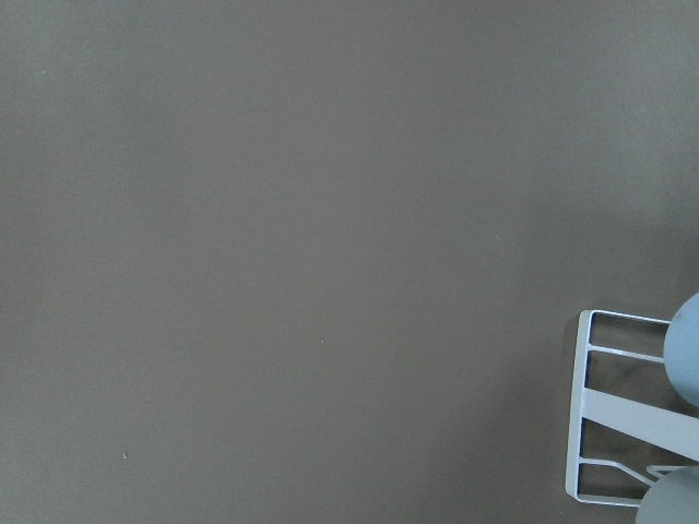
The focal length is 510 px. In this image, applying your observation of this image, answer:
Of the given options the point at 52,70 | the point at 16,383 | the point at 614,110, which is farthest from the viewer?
the point at 614,110

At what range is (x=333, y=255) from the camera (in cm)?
36.0

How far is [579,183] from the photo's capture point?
380mm

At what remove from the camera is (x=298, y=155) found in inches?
14.37

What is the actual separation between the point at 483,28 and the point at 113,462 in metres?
0.407

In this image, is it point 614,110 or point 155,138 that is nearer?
point 155,138

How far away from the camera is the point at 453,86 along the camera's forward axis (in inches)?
14.95

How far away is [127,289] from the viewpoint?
13.62 inches

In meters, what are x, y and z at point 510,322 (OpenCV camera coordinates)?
(0.115, 0.041, 0.365)

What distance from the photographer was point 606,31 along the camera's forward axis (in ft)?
1.294

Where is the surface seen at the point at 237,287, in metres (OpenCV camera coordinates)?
(-0.078, 0.016, 0.352)

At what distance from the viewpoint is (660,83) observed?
1.291ft

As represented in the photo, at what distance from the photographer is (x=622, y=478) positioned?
1.178 feet

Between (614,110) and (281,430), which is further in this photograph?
(614,110)

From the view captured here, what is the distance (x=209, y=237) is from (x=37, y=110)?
0.149 meters

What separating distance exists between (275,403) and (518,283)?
0.630 ft

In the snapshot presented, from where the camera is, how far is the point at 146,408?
0.339 meters

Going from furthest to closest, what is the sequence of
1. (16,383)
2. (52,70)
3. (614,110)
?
(614,110)
(52,70)
(16,383)

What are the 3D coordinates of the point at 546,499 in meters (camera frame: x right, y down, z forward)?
(0.137, 0.164, 0.354)

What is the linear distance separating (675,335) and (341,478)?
0.738 feet

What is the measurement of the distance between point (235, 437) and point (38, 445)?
0.418 feet

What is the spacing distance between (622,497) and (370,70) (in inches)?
14.03

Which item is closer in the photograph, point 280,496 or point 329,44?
point 280,496
